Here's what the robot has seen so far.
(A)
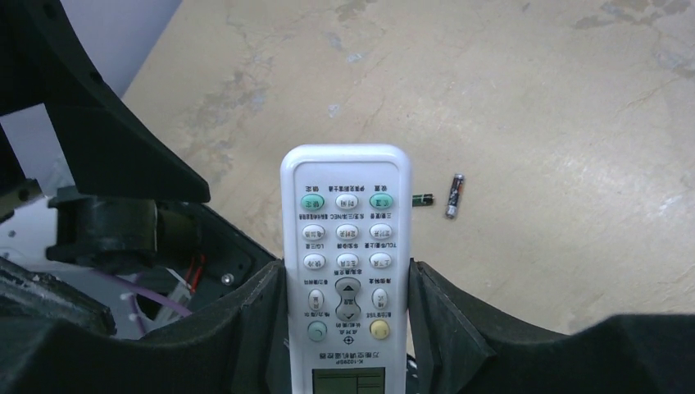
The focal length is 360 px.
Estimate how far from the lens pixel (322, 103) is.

0.427 metres

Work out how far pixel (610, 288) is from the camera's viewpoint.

0.299 metres

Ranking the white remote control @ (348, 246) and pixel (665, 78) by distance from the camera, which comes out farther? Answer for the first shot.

pixel (665, 78)

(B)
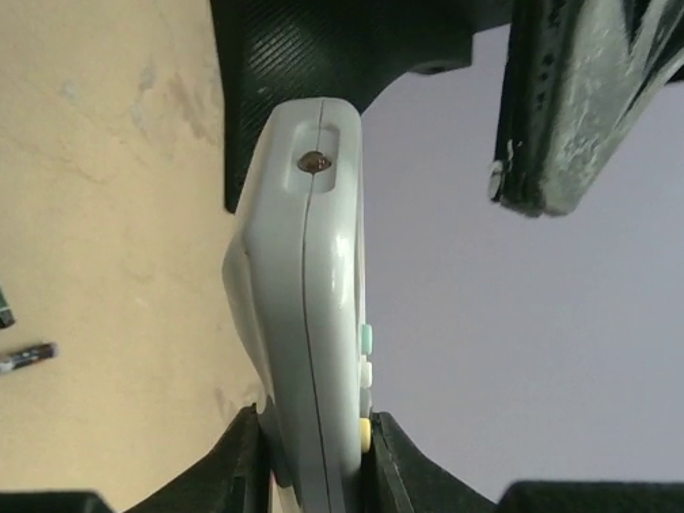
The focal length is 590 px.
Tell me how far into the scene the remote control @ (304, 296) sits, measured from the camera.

0.079 metres

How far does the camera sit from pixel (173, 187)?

0.484 metres

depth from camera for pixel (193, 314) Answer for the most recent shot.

0.488 metres

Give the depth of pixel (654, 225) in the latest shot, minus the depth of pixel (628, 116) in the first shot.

0.429 metres

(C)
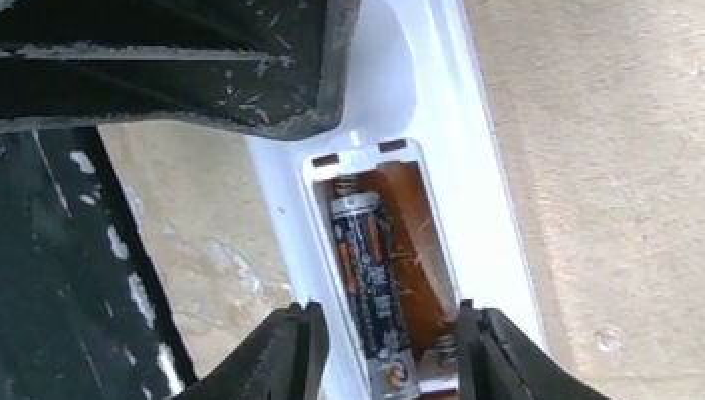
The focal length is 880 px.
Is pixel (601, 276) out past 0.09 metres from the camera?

yes

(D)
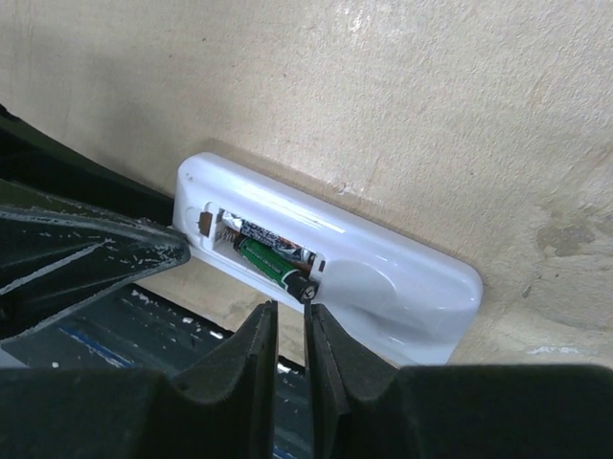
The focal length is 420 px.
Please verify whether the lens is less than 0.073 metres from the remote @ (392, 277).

no

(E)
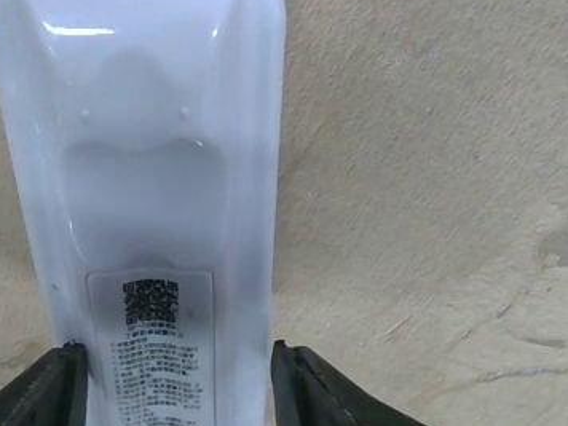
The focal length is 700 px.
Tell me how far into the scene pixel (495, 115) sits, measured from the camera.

0.143 metres

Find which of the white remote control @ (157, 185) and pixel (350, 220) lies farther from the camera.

pixel (350, 220)

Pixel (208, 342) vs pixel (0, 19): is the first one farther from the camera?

yes

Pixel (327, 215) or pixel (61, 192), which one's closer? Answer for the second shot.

pixel (327, 215)

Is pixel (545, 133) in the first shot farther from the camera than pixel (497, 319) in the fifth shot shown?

yes

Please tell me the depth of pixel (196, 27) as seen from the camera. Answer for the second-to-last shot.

0.171 metres

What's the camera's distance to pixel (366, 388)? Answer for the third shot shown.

0.184 metres

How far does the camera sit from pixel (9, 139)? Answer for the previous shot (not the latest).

0.152 metres

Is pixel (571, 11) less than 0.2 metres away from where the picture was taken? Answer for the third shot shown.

yes

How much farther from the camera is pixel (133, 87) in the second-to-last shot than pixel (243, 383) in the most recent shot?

0.044 metres

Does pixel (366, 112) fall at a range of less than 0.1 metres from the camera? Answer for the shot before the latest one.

no

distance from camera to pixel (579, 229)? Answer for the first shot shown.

0.316 metres

